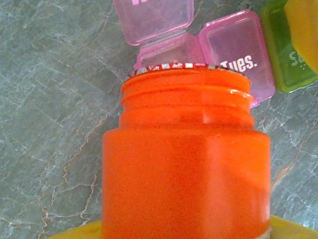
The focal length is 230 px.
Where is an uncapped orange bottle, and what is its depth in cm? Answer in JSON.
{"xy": [185, 175], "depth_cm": 5.3}
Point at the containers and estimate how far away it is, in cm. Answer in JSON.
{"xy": [232, 55], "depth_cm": 9.9}
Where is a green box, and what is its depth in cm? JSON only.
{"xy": [287, 58], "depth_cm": 10.1}
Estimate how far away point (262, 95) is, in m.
0.106
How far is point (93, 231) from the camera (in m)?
0.073
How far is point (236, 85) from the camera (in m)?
0.064
